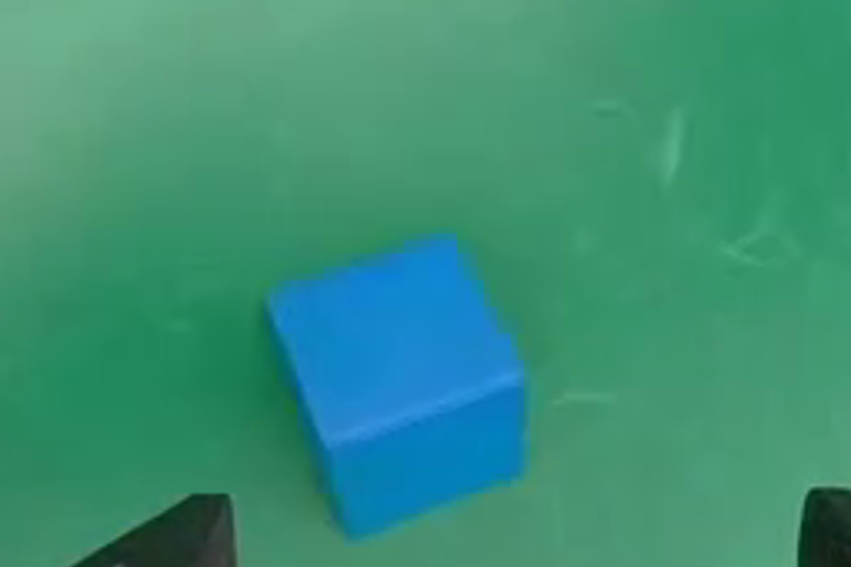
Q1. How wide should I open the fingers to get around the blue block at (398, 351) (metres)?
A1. approx. 0.030 m

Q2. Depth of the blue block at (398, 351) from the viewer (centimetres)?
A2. approx. 15.2 cm

